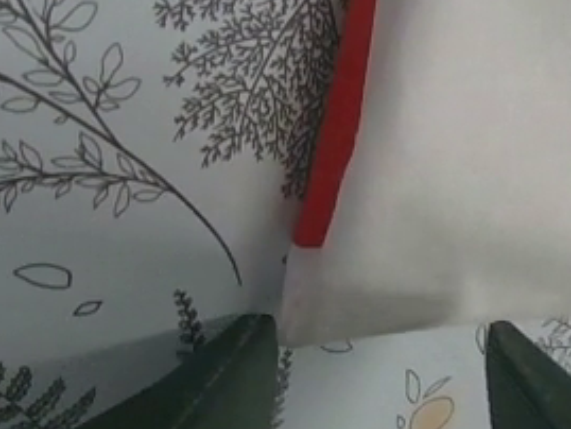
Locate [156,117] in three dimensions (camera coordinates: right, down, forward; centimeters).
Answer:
(-1.9, -1.4, 12.6)

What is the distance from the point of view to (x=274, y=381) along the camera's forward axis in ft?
0.517

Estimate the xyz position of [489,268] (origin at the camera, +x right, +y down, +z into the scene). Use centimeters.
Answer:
(3.6, 1.0, 14.6)

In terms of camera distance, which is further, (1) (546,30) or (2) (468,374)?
(2) (468,374)

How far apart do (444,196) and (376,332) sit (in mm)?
31

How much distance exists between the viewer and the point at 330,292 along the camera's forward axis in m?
0.139

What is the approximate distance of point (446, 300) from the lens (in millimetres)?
148

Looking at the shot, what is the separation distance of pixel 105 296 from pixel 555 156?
76mm

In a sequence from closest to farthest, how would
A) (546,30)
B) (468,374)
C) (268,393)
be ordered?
(546,30)
(268,393)
(468,374)

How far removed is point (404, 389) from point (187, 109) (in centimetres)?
8.5

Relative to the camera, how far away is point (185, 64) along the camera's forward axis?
0.125 meters

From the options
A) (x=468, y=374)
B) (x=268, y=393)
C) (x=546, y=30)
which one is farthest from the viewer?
(x=468, y=374)

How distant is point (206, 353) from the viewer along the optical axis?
0.122 metres

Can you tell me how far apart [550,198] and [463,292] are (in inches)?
0.91

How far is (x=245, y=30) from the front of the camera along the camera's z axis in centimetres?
12.8

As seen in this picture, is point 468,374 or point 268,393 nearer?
point 268,393

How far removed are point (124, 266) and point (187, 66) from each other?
0.033 metres

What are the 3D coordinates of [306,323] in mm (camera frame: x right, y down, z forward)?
(4, 19, 145)

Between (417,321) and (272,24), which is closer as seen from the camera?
(272,24)

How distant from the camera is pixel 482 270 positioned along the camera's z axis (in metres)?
0.146

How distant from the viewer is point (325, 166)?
0.443 feet

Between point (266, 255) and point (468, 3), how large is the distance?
0.055 m

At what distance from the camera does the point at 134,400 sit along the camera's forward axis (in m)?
0.103
